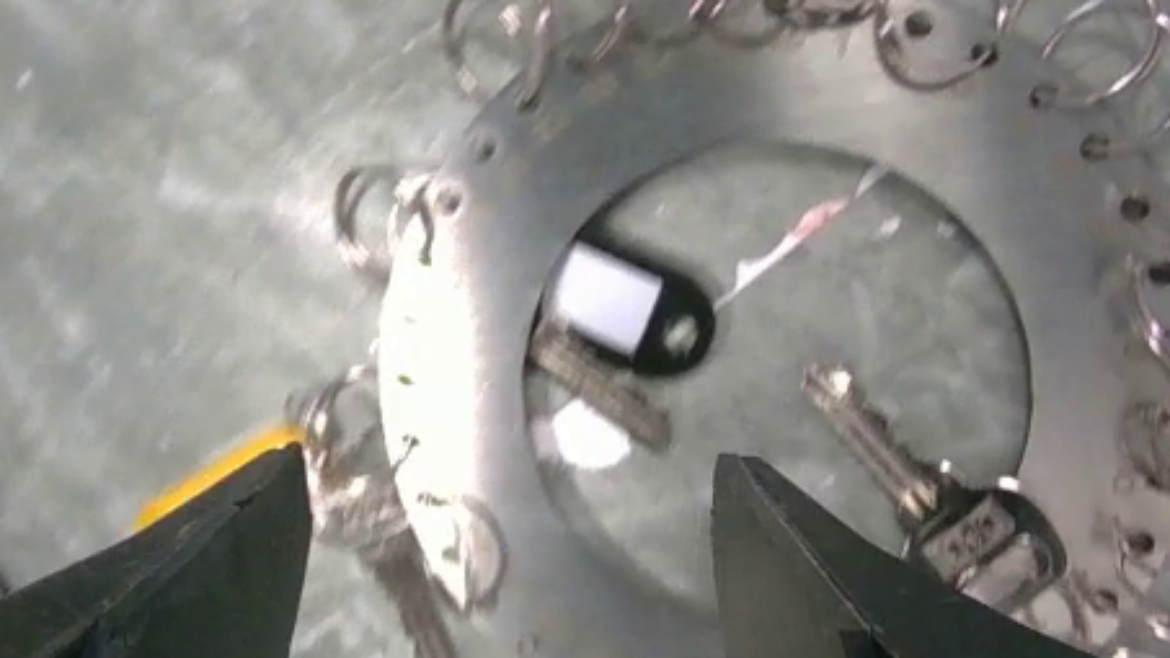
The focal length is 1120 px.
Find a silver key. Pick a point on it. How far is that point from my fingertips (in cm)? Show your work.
Where the fingertips would meet: pixel (511, 476), depth: about 14.9 cm
Silver key: pixel (561, 354), depth: about 20.7 cm
Forward = object depth - fingertip depth = 20.7 - 14.9 = 5.8 cm
Right of the fingertips: about 0.7 cm
Down from the fingertips: about -1.5 cm
Total distance = sqrt(forward^2 + right^2 + down^2) = sqrt(5.8^2 + 0.7^2 + (-1.5)^2) = 6.0 cm
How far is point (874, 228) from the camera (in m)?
0.190
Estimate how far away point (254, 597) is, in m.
0.122
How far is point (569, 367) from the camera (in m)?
0.207
